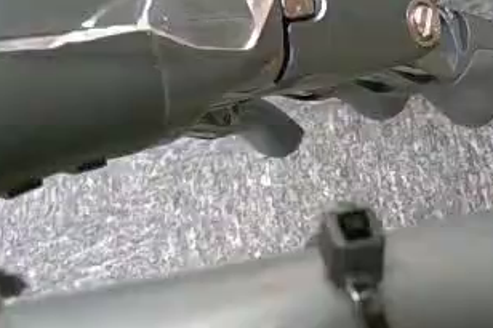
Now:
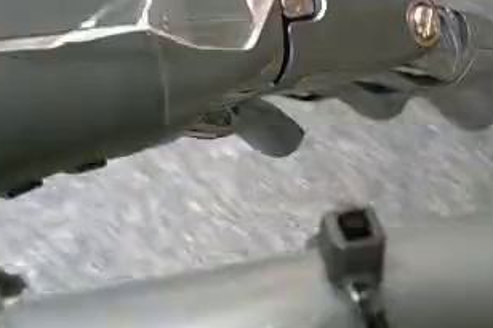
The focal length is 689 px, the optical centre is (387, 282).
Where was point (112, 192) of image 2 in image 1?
[146, 226]
